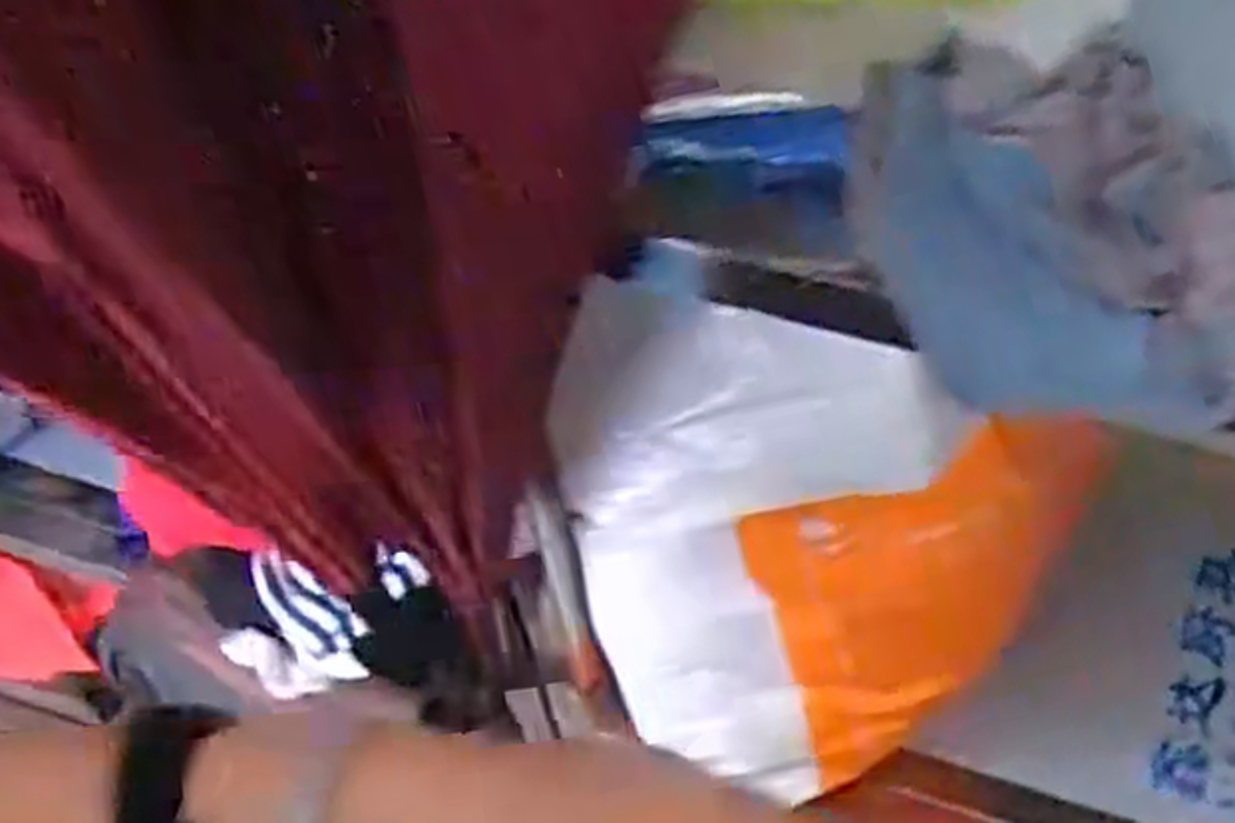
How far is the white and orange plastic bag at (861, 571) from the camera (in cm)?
69.4
